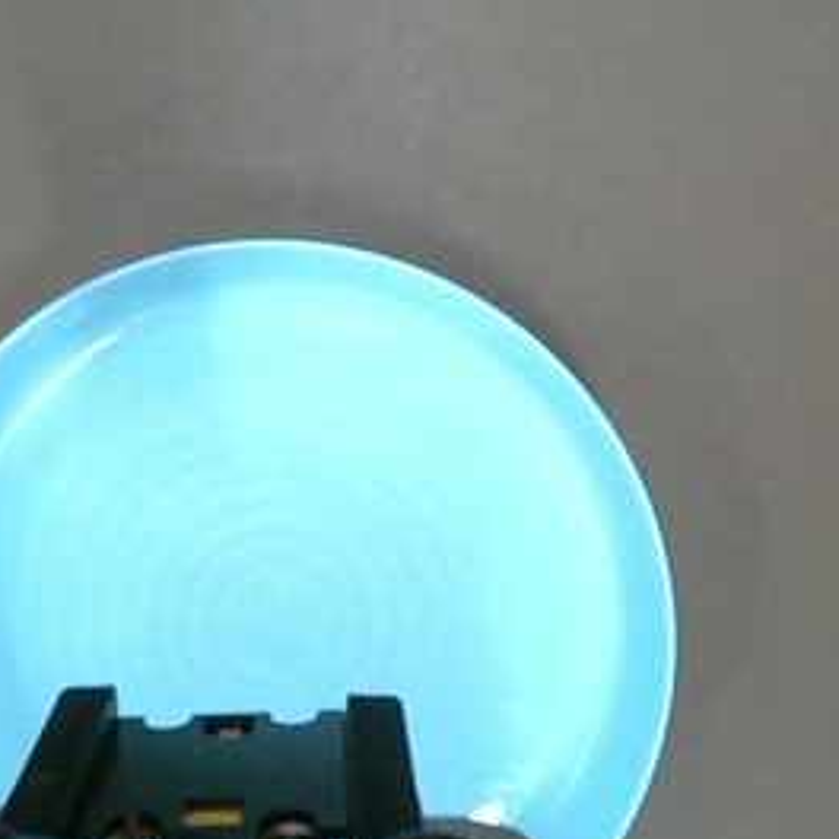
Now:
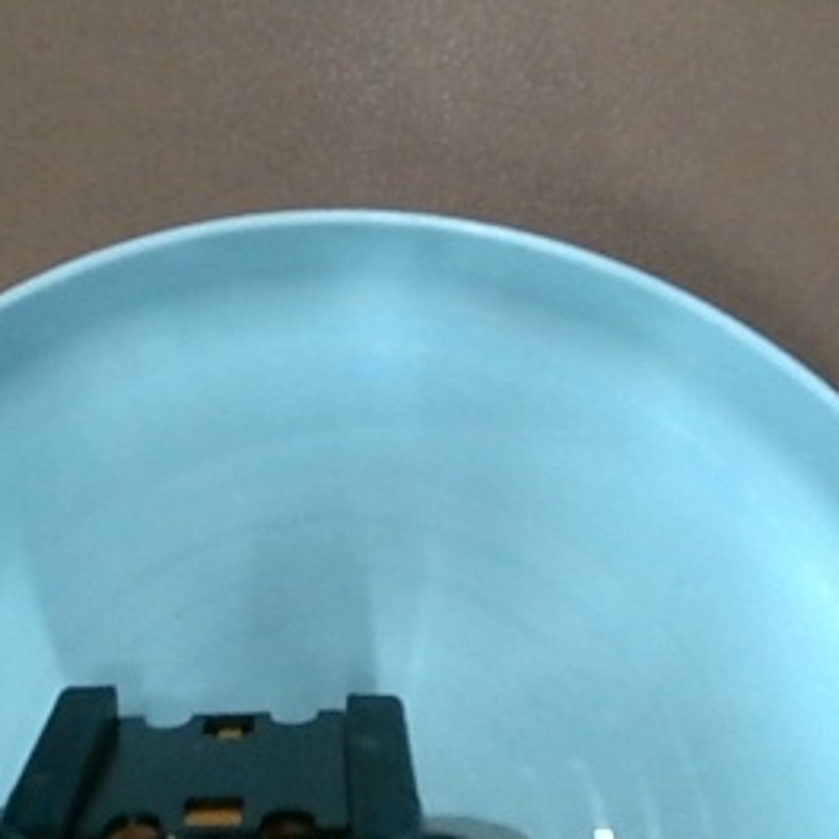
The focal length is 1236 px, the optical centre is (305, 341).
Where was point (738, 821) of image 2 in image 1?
[496, 594]
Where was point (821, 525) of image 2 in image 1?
[543, 425]
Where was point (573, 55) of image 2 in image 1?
[417, 158]
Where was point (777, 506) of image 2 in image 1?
[520, 415]
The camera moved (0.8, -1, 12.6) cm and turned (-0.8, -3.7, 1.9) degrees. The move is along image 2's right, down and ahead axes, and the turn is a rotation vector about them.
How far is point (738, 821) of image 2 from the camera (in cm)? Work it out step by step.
Match in image 1: (496, 594)
Lens distortion: small
Corrected for the turn = (496, 594) rotated by (0.8, 3.7, -1.9) degrees = (586, 571)
Shift in y = 571 − 821 = -250 px
Pixels from centre = 571 − 341 = 230 px
Depth = (focal length × move down − pixels from centre × move ahead) / shift = (1236 × (-1) − 230 × 12.6) / (-250) = (-1236 − 2898) / (-250) = -4134 / (-250) = 16.5 cm
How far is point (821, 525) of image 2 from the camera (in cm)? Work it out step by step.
Match in image 1: (543, 425)
Lens distortion: small
Corrected for the turn = (543, 425) rotated by (0.8, 3.7, -1.9) degrees = (629, 399)
Shift in x = 629 − 821 = -192 px
Pixels from centre = 629 − 305 = 324 px
Depth = (focal length × move right − pixels from centre × move ahead) / shift = (1236 × 0.8 − 324 × 12.6) / (-192) = (988.8 − 4082.4) / (-192) = -3093.6 / (-192) = 16.1 cm
